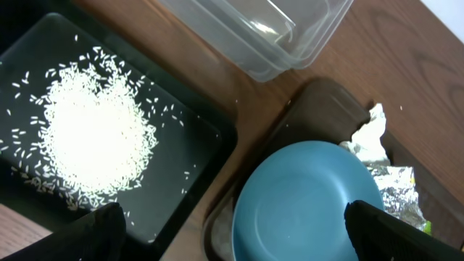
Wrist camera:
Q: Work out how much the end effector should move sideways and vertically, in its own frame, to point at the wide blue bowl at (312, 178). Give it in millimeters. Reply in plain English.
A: To line the gripper up with the wide blue bowl at (312, 178) in its own frame, it should move 108 millimeters right and 129 millimeters down.
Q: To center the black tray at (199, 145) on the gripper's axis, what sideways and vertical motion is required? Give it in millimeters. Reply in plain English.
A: The alignment correction needed for the black tray at (199, 145) in the tool frame is 43 millimeters left and 72 millimeters down.
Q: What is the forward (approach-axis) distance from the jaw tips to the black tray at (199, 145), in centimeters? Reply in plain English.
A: Projected onto the approach axis, the distance from the fingertips to the black tray at (199, 145) comes to 18.2 centimeters.
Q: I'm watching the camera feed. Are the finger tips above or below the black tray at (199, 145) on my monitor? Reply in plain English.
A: The finger tips appear below the black tray at (199, 145) in the camera image.
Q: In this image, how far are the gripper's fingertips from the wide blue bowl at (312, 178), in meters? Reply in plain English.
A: The gap from the gripper tips to the wide blue bowl at (312, 178) is around 0.254 meters.
